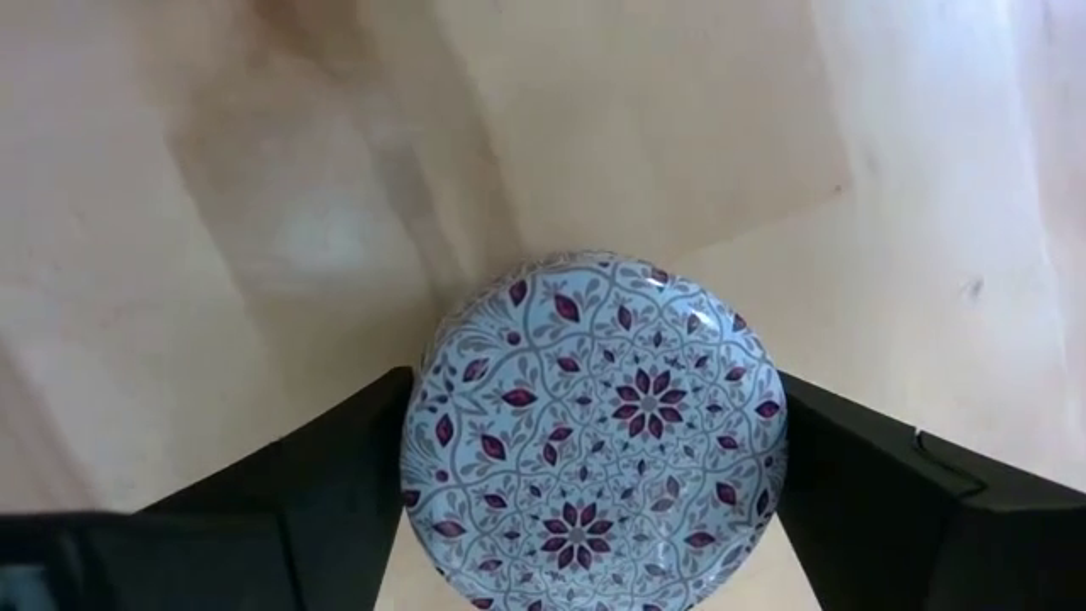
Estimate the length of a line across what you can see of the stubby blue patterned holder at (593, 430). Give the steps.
Actual span ≈ 5.9 cm
Opposite edges: (403, 431), (786, 431)
Span in pixels = 786 - 403 = 383 px
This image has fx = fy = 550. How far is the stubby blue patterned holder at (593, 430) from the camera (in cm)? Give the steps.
Depth = focal length · actual span / span in pixels = 550 · 5.9 / 383 = 8.5 cm
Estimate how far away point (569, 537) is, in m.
0.086
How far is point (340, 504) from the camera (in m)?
0.071
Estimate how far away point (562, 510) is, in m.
0.085
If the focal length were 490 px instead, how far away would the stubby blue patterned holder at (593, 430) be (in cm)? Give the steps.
Depth = focal length · actual span / span in pixels = 490 · 5.9 / 383 = 7.5 cm
